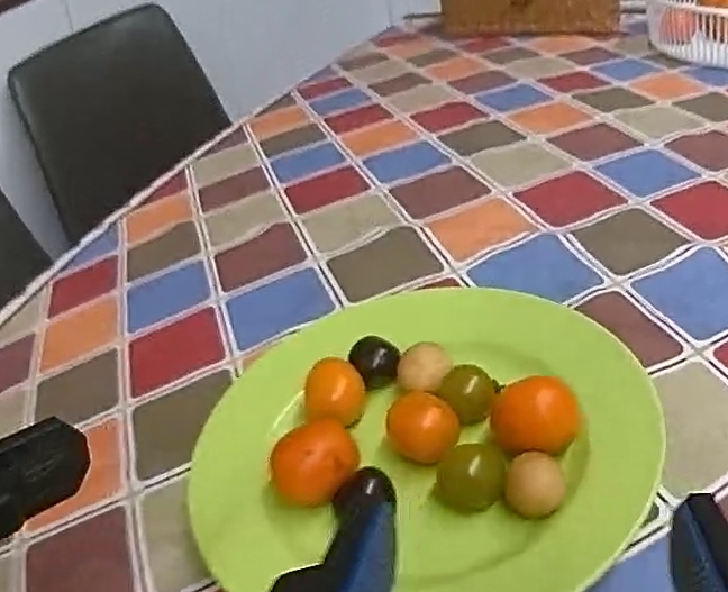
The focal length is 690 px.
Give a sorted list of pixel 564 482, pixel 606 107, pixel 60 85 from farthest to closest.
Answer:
pixel 60 85 → pixel 606 107 → pixel 564 482

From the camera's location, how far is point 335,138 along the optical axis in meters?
0.700

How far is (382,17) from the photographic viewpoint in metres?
2.003

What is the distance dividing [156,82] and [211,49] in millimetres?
277

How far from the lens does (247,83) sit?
1.522 meters

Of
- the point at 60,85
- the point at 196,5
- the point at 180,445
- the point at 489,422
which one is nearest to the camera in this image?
the point at 489,422

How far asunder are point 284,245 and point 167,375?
0.485ft

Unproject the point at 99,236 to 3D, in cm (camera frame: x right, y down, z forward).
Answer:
(-25.9, -5.7, 63.6)

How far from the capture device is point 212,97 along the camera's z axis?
4.128 ft

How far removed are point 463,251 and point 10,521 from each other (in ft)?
1.222

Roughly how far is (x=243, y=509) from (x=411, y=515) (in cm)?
7.7

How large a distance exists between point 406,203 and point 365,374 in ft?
0.724

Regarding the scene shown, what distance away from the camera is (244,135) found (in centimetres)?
77.2

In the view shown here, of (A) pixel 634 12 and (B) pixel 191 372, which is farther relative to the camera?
(A) pixel 634 12

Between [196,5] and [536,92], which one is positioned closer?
[536,92]

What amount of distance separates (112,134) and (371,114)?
575 millimetres

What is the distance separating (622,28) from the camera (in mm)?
881

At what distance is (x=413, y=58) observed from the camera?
35.46 inches

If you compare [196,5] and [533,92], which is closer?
[533,92]

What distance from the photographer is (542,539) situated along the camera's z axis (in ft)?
0.833

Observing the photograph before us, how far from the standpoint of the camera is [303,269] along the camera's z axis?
1.615 feet

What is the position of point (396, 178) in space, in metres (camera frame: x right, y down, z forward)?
(0.025, -0.100, 0.583)

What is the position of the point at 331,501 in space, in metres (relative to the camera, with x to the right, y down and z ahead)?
(-0.016, 0.088, 0.293)
